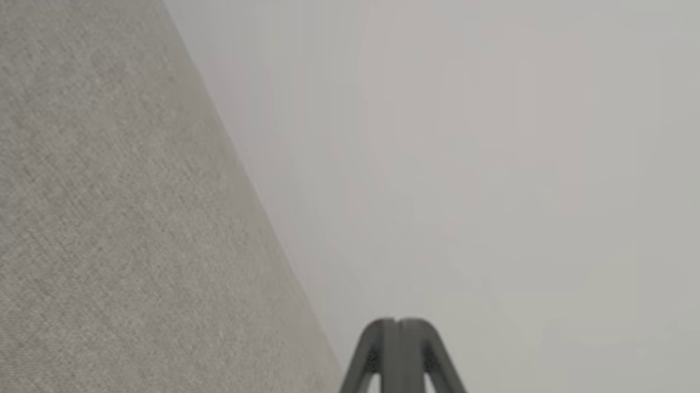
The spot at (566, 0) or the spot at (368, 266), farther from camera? The spot at (368, 266), by depth.
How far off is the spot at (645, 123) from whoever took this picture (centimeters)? Estimated at 56.9 cm.
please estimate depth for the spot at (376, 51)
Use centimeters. About 56.7 cm.
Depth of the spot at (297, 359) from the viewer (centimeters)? 40.8 cm, roughly.
